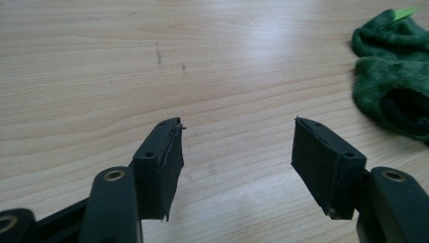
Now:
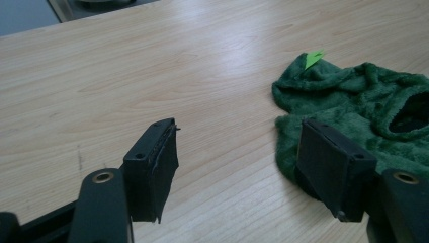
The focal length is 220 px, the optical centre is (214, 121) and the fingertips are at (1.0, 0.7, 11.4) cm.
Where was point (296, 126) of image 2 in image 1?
[381, 69]
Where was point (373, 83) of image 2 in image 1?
out of view
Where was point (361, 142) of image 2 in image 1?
out of view
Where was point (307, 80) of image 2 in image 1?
[393, 32]
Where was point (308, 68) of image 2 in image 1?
[397, 20]
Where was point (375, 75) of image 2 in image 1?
out of view
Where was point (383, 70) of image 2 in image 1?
out of view
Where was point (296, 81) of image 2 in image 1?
[382, 31]
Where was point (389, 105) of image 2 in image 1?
out of view
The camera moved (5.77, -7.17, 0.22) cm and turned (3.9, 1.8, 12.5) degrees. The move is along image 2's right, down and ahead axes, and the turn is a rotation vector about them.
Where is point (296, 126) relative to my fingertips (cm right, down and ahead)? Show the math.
Same point in image 1: (381, 69)
Lens distortion: small
Corrected for the turn = (381, 69) rotated by (-3.9, -1.8, -12.5) degrees = (355, 53)
Disparity in y = 53 - 126 = -73 px
Pixels from centre = 53 - 121 = -68 px
Depth = (focal length × move down - pixels from centre × move ahead) / disparity = (220 × (-7.17) - (-68) × 0.22) / (-73) = (-1577.4 - (-14.96)) / (-73) = -1562.44 / (-73) = 21.4 cm
Right of the camera = (x - centre x) × depth / focal length = (296 - 214) × 21.4 / 220 = 8.0 cm
Down from the camera = (y - centre y) × depth / focal length = (126 - 121) × 21.4 / 220 = 0.5 cm
From the fingertips = (right, down, depth) - fingertips = (8.0, 0.5, 21.4) - (1.0, 0.7, 11.4) = (7.0, -0.2, 10.0) cm
Between the fingers? no
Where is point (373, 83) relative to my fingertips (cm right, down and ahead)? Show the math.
Same point in image 1: out of view, so can't triangulate
Depth ≈ 22.7 cm
Right of the camera ≈ 16.6 cm
Down from the camera ≈ -4.0 cm
From the fingertips = (right, down, depth) - fingertips = (16.6, -4.0, 22.7) - (1.0, 0.7, 11.4) = (15.6, -4.7, 11.3) cm
Between the fingers? no
